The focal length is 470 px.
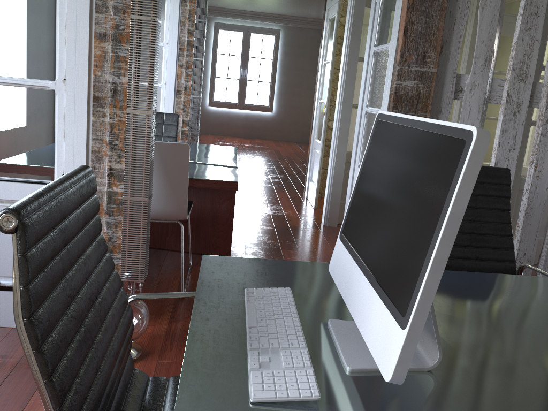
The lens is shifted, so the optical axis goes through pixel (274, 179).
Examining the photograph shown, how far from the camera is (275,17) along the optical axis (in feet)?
37.0

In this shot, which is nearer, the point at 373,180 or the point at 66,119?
the point at 373,180

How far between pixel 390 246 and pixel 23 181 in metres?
1.88

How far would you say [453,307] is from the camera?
123cm

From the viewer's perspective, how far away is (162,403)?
121 cm

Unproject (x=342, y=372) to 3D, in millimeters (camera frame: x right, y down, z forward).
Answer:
(128, 363, 889)

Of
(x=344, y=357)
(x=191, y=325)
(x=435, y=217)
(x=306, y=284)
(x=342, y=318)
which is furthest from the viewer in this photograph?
(x=306, y=284)

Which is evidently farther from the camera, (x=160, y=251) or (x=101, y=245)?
(x=160, y=251)

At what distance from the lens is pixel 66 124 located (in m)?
2.11

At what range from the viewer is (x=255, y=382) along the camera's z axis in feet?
2.69

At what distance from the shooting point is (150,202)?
2254 mm

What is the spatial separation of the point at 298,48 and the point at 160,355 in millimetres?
10256

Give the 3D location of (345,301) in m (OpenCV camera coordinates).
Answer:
(0.15, 0.26, 1.02)

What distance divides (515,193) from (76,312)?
3826 mm

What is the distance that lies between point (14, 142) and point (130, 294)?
86 cm

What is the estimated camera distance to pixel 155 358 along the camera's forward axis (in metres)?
2.14

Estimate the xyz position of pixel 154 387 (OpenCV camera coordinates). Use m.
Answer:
(-0.32, 0.56, 1.27)

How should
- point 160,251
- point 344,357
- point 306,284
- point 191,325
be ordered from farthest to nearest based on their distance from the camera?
point 160,251 → point 306,284 → point 191,325 → point 344,357

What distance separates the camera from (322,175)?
5.80 meters

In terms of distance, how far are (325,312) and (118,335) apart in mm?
485

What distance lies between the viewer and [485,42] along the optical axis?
6.99 ft

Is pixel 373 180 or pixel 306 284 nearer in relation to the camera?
pixel 373 180

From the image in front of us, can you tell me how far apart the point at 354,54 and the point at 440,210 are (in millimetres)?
3794
